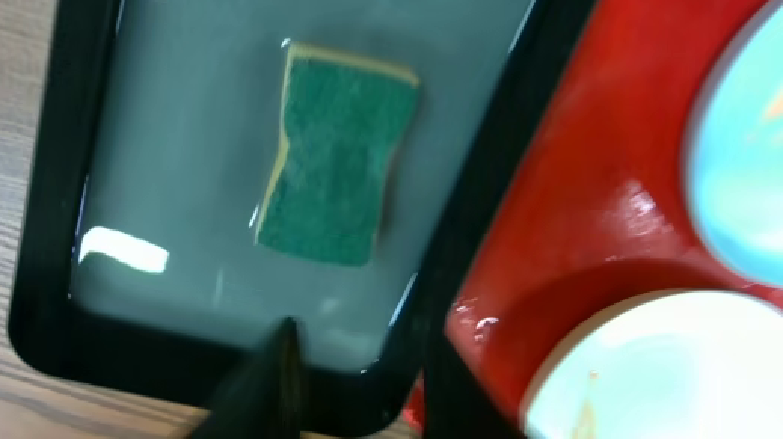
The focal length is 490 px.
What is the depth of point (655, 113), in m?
0.24
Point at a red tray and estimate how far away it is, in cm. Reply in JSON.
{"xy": [593, 243], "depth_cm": 26.2}
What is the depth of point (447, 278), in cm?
23.1
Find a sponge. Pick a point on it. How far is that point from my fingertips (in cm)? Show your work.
Where the fingertips would meet: at (356, 342), depth ≈ 9.5 cm
Sponge: at (349, 104), depth ≈ 20.0 cm
Ahead = object depth - fingertip depth = 20.0 - 9.5 = 10.5 cm
Right of the fingertips ≈ -0.4 cm
Down from the fingertips ≈ -6.0 cm
Total distance = √(ahead² + right² + down²) = √(10.5² + (-0.4)² + (-6.0)²) = 12.1 cm
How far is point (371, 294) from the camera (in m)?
0.26
